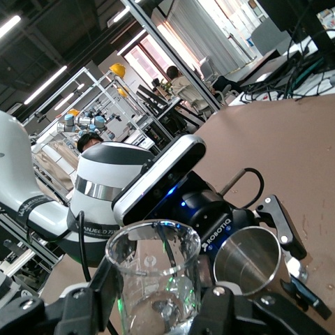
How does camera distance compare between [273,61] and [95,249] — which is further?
[273,61]

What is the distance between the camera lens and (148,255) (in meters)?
0.17

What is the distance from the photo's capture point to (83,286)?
12.3 centimetres

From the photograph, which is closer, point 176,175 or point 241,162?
point 176,175

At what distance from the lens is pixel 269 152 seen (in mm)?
653

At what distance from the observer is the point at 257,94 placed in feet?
3.61

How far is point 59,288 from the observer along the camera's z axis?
1.02 meters

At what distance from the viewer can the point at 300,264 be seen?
0.661 ft

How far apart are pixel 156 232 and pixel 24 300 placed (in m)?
0.08

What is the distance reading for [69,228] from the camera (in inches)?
14.32

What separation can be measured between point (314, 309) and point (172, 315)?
10.9 centimetres

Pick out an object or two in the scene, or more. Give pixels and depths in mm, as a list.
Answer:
- glassy cup (155, 276): 128 mm

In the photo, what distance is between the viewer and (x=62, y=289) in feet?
3.22

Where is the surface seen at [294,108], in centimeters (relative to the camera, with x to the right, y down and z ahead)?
(35.7, -16.5, 74.5)

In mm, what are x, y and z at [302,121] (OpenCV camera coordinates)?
(333, -115, 655)

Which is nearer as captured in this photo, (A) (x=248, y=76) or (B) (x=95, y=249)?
(B) (x=95, y=249)

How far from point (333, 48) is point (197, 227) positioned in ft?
2.46

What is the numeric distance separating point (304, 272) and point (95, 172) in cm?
25.9
